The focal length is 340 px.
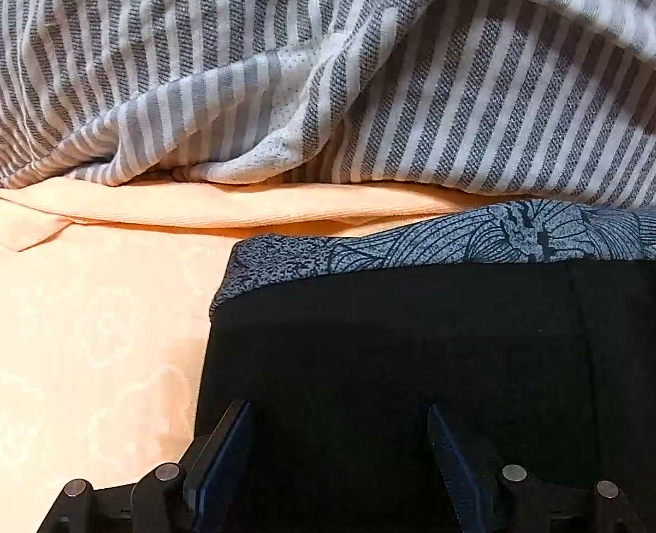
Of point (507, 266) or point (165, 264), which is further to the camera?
point (165, 264)

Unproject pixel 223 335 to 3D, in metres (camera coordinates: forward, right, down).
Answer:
(0.138, -0.045, 0.028)

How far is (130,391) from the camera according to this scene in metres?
0.161

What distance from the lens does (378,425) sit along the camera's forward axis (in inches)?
4.05

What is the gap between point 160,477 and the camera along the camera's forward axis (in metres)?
0.062

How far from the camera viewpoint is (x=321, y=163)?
20.0cm

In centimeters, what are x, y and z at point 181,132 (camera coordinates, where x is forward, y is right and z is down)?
(16.7, -8.1, -7.7)

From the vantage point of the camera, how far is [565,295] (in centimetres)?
11.3

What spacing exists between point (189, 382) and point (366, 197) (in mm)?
151

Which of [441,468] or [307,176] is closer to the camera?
[441,468]

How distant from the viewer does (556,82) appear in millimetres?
120

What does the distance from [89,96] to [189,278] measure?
0.433 ft

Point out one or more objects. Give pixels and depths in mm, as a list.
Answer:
- grey-and-white striped cover (338, 82): 138 mm
- black pants (447, 383): 106 mm
- peach sheet (64, 355): 163 mm

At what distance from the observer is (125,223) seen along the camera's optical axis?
0.203 meters

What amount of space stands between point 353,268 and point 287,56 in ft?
0.372

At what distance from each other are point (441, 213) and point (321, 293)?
114 mm

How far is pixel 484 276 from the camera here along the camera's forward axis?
124mm

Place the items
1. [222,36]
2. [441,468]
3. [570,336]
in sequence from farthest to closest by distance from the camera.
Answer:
[222,36], [570,336], [441,468]
